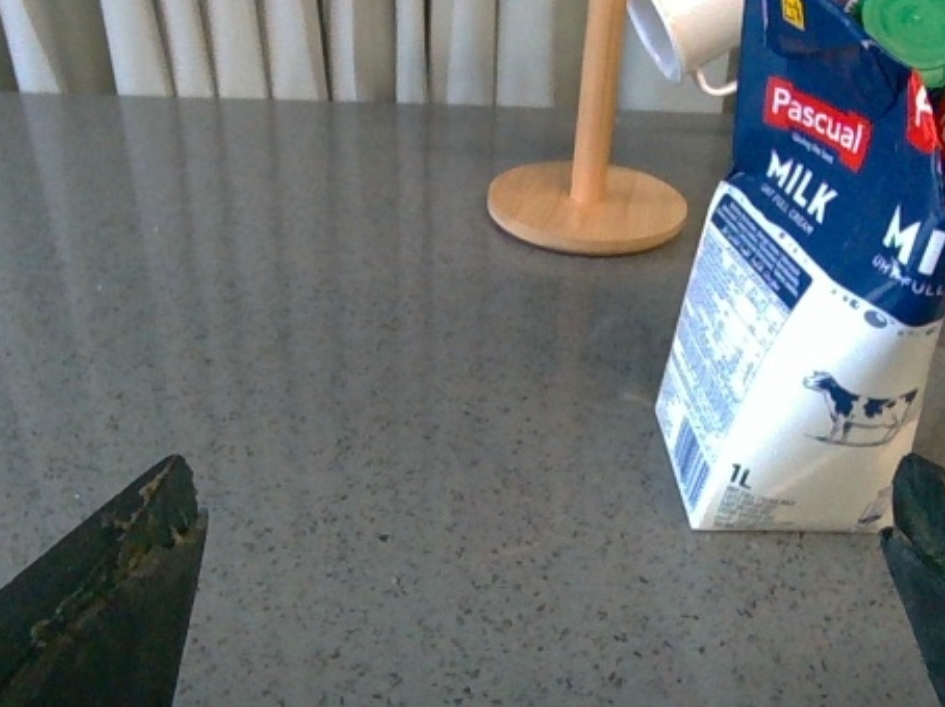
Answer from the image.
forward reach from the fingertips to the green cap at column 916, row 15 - 0.149 meters
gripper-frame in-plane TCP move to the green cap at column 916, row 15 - 0.114 meters right; 0.024 meters up
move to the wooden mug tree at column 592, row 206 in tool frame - 0.078 meters right; 0.146 meters down; 0.406 meters forward
